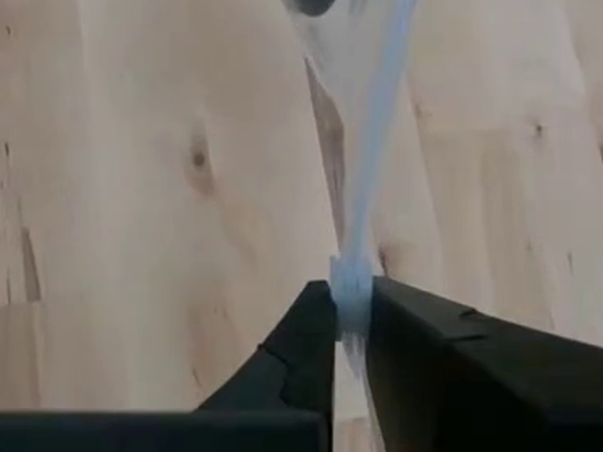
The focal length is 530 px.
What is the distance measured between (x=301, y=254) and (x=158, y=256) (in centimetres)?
5.7

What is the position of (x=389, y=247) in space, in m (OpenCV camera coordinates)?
(0.037, 0.009, 0.222)

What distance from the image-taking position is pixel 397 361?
0.233 ft

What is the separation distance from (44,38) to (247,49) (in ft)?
0.270

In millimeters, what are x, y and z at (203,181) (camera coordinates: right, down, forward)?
(-39, -18, 212)

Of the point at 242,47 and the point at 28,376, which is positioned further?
the point at 242,47

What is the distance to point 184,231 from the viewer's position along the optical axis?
208 mm

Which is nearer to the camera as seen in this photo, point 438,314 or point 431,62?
point 438,314

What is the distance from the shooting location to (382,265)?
22.0cm

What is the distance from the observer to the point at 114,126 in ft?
0.683

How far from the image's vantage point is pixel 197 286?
0.206 meters

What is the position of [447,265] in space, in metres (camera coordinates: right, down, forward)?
(0.062, 0.017, 0.225)

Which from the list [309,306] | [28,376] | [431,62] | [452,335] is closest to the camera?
[452,335]

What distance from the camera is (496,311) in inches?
8.90

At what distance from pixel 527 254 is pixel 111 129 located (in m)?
0.184

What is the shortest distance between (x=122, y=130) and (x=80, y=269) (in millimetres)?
57

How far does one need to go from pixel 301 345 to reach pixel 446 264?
16.1 cm

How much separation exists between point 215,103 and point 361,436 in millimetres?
147

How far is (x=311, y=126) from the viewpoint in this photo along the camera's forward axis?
0.222 meters

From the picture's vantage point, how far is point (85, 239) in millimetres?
201

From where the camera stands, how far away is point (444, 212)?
0.228m

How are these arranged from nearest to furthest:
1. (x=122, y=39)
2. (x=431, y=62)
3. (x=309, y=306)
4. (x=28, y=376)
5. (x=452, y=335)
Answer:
(x=452, y=335) → (x=309, y=306) → (x=28, y=376) → (x=122, y=39) → (x=431, y=62)

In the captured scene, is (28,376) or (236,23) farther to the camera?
(236,23)
